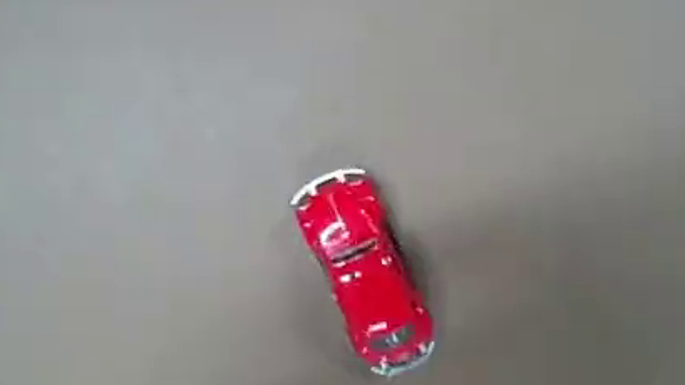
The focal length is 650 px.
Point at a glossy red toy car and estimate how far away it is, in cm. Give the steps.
Position in the image: (342, 216)
Endpoints: (323, 174), (407, 368)
Size in the image = √((407 − 323)² + (368 − 174)²) = 211 px
Actual size ≈ 11.8 cm
Distance from the camera = focal length × actual size / size in the image = 650 × 11.8 / 211 = 36.4 cm
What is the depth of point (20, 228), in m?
0.374
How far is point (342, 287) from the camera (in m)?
0.349
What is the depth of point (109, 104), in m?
0.362
